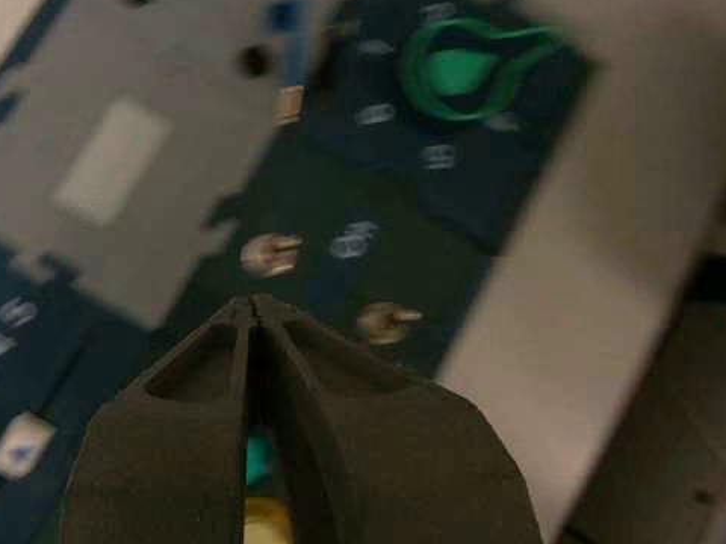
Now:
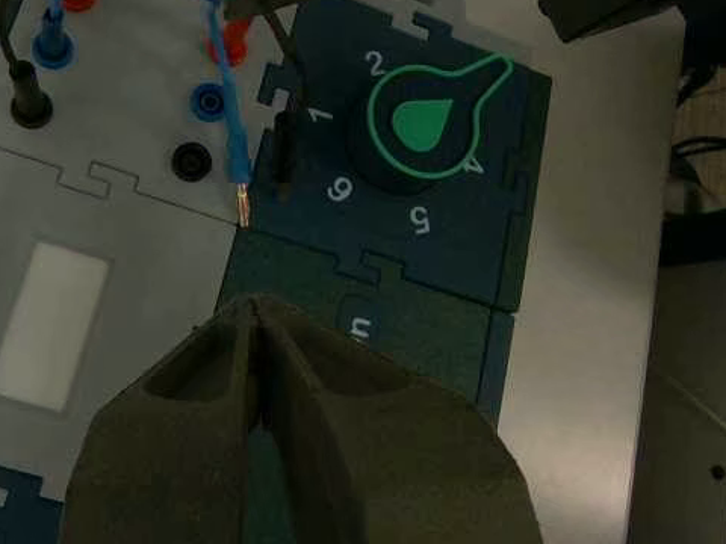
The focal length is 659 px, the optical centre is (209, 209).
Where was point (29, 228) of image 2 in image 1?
[113, 84]
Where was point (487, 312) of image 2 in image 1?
[474, 251]
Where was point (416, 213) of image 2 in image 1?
[435, 151]
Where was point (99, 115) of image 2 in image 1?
[189, 7]
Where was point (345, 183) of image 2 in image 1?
[387, 110]
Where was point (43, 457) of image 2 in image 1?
[85, 256]
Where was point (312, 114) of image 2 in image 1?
[374, 44]
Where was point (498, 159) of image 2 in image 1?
[528, 123]
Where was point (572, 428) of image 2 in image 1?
[546, 392]
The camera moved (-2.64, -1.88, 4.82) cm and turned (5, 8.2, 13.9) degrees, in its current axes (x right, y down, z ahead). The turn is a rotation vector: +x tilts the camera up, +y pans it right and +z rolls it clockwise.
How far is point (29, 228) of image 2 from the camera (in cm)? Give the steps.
Same point in image 1: (113, 84)
Lens distortion: small
With the camera's turn undone = (113, 84) rotated by (-5, -8.2, -13.9) degrees = (-5, 178)
Parallax in y = 178 - 228 = -50 px
Pixels from centre = 178 - 209 = -31 px
Depth = (focal length * move down - pixels from centre * move ahead) / parallax = (659 * (-1.88) - (-31) * 4.82) / (-50) = (-1238.92 - (-149.42)) / (-50) = -1089.5 / (-50) = 21.8 cm
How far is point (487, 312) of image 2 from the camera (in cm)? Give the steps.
Same point in image 1: (474, 251)
Lens distortion: small
With the camera's turn undone = (474, 251) rotated by (-5, -8.2, -13.9) degrees = (381, 254)
Parallax in x = 381 - 487 = -106 px
Pixels from centre = 381 - 209 = 172 px
Depth = (focal length * move right - pixels from centre * move ahead) / parallax = (659 * (-2.64) - 172 * 4.82) / (-106) = (-1739.76 - 829.04) / (-106) = -2568.8 / (-106) = 24.2 cm
